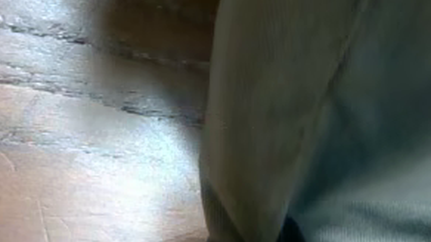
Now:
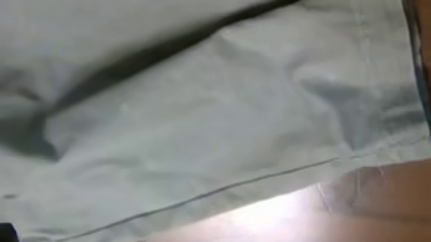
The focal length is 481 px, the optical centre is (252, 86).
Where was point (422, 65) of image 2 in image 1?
out of view
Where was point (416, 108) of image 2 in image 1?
out of view
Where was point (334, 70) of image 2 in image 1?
out of view
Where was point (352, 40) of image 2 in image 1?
out of view
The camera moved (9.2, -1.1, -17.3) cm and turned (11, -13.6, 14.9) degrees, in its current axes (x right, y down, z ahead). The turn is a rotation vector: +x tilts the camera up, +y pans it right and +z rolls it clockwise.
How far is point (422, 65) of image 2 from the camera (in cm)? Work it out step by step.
Match in image 1: out of view, so can't triangulate
Depth by eye ≈ 22.1 cm
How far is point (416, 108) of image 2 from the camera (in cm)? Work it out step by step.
Match in image 1: out of view, so can't triangulate
Depth by eye ≈ 22.9 cm
